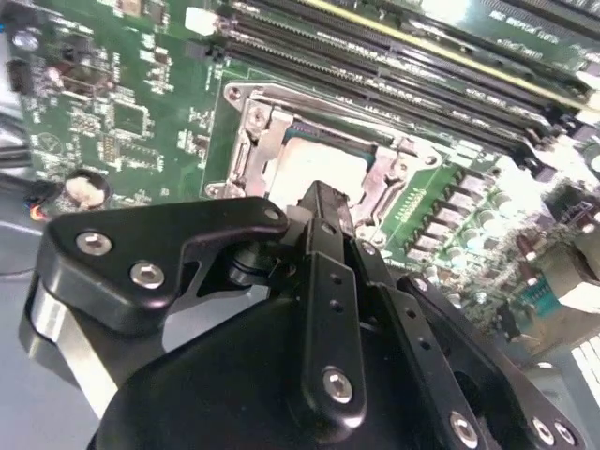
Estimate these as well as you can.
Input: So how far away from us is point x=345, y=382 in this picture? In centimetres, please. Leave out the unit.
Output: 6.4
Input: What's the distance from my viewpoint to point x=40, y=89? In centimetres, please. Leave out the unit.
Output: 16.9
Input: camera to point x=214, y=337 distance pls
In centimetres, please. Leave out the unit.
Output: 7.0
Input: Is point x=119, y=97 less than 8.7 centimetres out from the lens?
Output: no
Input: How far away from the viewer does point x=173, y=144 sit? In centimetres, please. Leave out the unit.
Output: 18.2
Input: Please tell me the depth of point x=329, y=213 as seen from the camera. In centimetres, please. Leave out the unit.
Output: 14.1
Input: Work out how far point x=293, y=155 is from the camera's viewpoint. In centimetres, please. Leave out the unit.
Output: 17.2
